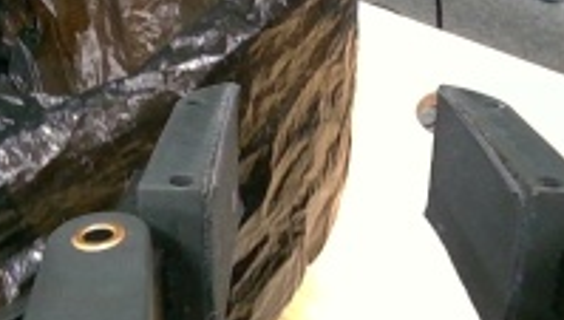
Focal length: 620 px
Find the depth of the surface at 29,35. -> approximately 28cm
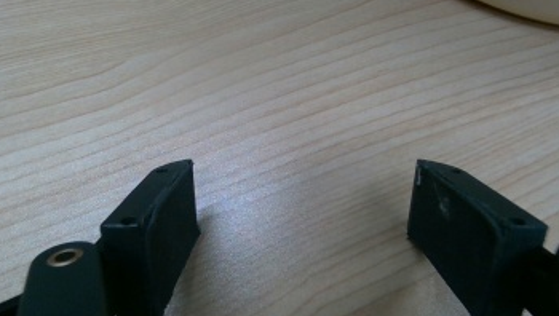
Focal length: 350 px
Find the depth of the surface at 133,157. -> approximately 13cm
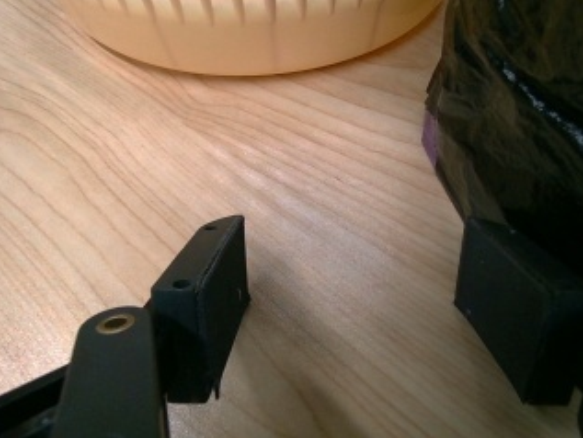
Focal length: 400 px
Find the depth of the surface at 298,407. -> approximately 9cm
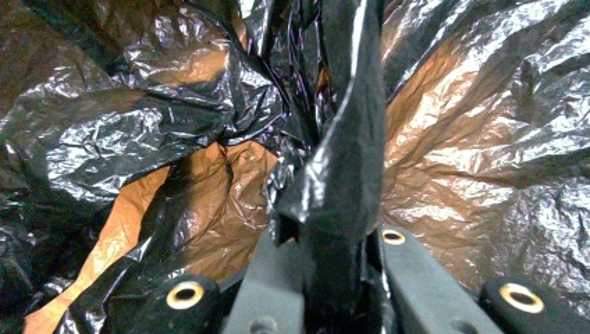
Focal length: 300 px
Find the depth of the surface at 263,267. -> approximately 6cm
